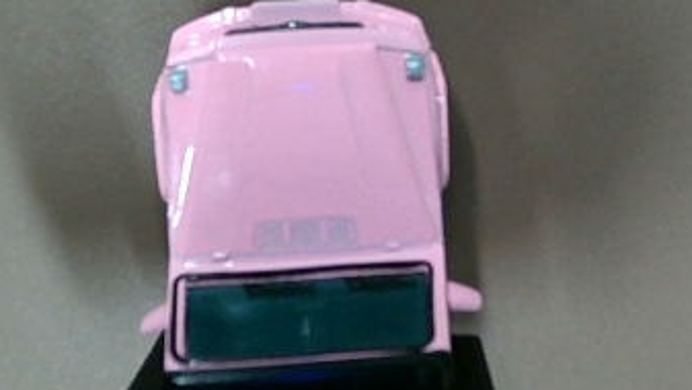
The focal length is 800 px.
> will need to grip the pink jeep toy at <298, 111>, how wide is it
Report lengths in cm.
5 centimeters
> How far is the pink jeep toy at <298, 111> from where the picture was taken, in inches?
5 inches
